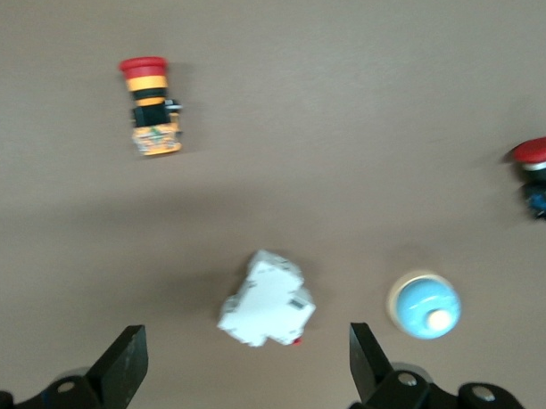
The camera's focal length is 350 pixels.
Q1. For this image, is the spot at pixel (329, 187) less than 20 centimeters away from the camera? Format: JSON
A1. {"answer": false}

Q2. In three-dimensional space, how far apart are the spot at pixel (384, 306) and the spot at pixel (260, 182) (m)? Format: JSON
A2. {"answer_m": 0.181}

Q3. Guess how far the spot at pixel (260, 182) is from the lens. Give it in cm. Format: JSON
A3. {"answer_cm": 32.2}

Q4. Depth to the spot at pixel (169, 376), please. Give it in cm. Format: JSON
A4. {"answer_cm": 35.3}

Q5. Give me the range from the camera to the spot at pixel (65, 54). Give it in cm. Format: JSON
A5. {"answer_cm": 29.2}

